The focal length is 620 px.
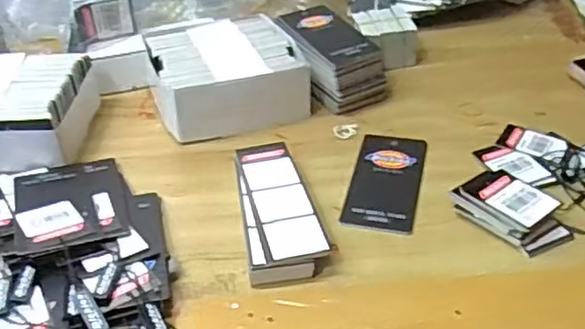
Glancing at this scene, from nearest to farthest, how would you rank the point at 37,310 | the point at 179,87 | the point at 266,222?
the point at 37,310 < the point at 266,222 < the point at 179,87

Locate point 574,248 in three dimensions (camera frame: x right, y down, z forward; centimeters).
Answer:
(18.0, 5.3, 39.5)

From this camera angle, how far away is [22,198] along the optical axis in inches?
16.73

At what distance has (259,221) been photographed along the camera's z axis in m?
0.398

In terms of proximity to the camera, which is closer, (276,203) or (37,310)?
(37,310)

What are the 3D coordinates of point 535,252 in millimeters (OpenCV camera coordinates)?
(153, 56, 391)

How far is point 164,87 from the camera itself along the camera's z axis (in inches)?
19.32

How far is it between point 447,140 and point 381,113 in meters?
0.063

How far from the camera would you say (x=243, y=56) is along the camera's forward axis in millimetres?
510

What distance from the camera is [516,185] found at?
0.411 meters

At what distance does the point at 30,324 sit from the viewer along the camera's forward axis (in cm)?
33.9

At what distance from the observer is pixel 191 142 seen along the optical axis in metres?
0.508

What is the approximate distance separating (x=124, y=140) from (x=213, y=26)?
0.132m

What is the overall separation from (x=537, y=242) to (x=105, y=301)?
266 mm

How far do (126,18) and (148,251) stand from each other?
0.276m

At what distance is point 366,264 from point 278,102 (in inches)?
6.80

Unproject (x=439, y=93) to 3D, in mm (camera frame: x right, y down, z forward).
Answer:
(131, -63, 554)

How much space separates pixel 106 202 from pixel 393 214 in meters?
0.196

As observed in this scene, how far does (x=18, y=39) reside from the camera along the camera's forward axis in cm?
61.2

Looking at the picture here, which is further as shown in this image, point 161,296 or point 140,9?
point 140,9

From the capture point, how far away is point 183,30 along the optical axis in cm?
56.1

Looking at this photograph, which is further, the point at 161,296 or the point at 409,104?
the point at 409,104

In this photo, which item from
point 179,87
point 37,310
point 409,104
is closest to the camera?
point 37,310
